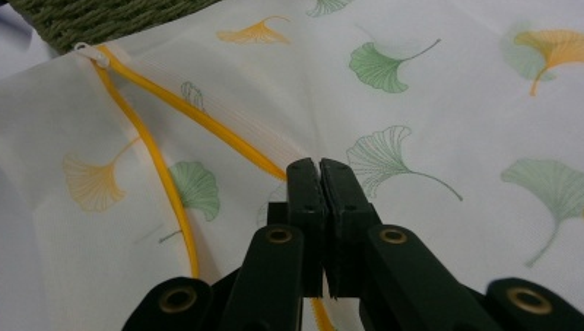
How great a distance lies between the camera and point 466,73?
0.203 meters

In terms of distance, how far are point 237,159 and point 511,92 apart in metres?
0.170

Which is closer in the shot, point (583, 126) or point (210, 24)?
point (583, 126)

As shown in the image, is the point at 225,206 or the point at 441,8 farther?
the point at 441,8

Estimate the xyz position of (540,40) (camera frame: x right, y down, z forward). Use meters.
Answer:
(0.161, -0.081, 0.206)

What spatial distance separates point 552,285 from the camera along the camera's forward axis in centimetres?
13.5

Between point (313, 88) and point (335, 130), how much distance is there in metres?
0.040

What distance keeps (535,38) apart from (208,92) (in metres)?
0.219

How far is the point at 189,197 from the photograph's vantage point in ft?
0.621

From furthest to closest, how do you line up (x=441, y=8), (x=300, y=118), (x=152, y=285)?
(x=441, y=8) → (x=300, y=118) → (x=152, y=285)

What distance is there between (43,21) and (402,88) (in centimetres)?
24.0

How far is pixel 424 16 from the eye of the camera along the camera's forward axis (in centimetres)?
23.8

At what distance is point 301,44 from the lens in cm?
24.5

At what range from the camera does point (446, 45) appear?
21.8 centimetres

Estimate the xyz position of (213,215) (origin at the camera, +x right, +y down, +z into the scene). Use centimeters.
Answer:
(-4.4, 2.8, 18.0)

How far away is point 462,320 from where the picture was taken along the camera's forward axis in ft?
0.161

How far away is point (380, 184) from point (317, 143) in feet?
0.148

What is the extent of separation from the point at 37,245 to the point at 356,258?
0.680ft

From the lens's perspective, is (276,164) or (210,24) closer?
(276,164)

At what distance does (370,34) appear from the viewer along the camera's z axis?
0.781 feet

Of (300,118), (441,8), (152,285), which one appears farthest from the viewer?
(441,8)

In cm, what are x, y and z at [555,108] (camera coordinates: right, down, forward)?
(14.8, -3.2, 17.9)

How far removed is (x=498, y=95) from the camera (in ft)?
0.623
